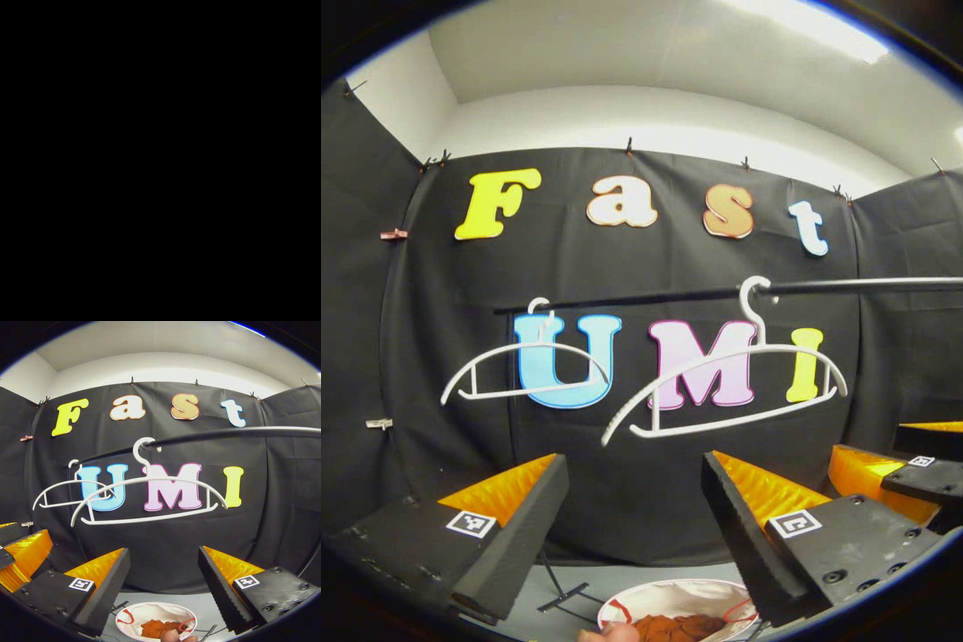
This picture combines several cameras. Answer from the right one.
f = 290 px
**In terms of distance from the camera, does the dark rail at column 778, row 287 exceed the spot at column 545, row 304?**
no

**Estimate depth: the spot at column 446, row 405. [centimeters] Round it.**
The depth is 71 cm.

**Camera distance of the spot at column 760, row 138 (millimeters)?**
1403 mm from the camera.

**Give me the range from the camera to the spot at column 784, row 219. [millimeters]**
972 mm from the camera.

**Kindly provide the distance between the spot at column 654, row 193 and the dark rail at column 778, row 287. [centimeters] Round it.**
About 76 cm, straight-line.

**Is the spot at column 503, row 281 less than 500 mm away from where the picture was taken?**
no

